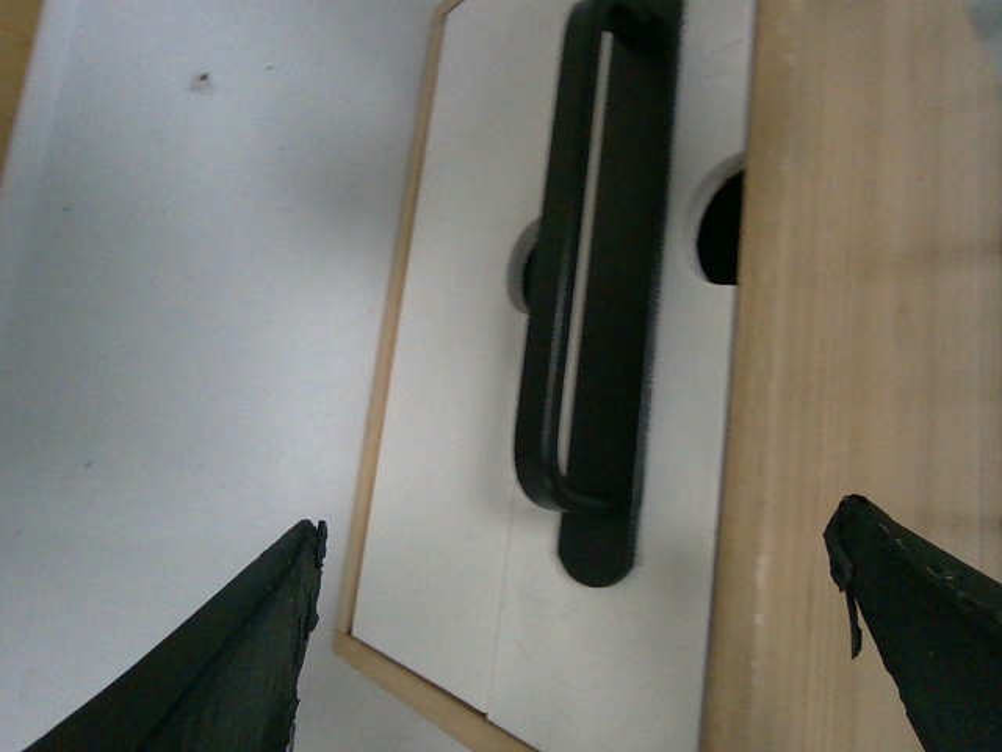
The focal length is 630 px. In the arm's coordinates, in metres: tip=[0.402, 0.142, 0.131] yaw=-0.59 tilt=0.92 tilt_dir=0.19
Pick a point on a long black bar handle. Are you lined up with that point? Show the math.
Long black bar handle: pixel (583, 27)
Where the gripper would land if lowered straight down: (168, 458)
Gap right in the picture ≈ 0.069 m
Gap up in the picture ≈ 0.140 m
Picture right, in the arm's axes = (cos(yaw), sin(yaw)) = (cos(-0.59), sin(-0.59)) = (0.831, -0.556)
Picture up, in the arm's axes = (-sin(yaw), cos(yaw)) = (0.556, 0.831)
Move = gap right × picture right + gap up × picture up = 0.069 × (0.831, -0.556) + 0.140 × (0.556, 0.831) = (0.135, 0.078) m
New position = tip + move = (0.402, 0.142) + (0.135, 0.078) = (0.537, 0.220) m
Distance to move = √(0.135² + 0.078²) = 0.156 m
Lined up (within 0.02 m)? 0.156 ≥ 0.02, so no
